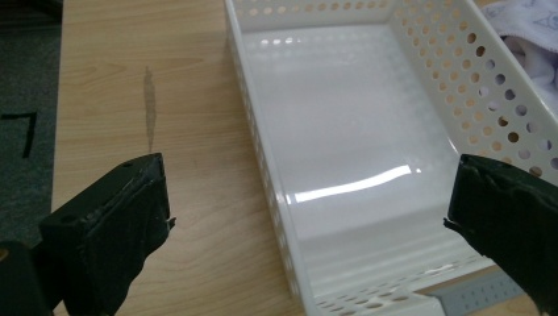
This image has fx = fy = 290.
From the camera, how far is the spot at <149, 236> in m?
0.078 m.

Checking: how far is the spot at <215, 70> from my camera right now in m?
0.276 m.

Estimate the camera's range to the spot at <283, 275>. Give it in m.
0.206 m.

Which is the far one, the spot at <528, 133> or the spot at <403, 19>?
The spot at <403, 19>.

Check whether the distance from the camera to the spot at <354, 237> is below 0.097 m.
No.

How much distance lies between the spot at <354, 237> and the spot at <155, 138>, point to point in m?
0.181 m.

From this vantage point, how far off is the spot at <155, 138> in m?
0.238 m.

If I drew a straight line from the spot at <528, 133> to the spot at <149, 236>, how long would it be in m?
0.265 m.

